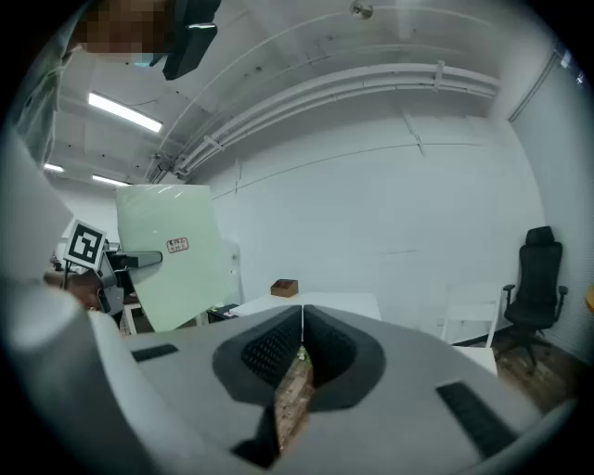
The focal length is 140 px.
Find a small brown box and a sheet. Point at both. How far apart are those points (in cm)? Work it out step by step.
Small brown box: at (284, 288), depth ≈ 120.6 cm
Sheet: at (172, 264), depth ≈ 25.5 cm
Offset across the image ≈ 43.5 cm
Depth offset = 120.6 − 25.5 = 95.1 cm
Straight-line distance = √(offset across the image² + depth offset²) = √(43.5² + 95.1²) = 104.6 cm
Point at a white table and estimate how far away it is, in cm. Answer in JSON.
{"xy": [340, 301], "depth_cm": 95.0}
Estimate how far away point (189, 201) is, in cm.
30.7
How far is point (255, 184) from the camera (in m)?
1.907
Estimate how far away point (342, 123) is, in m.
1.441
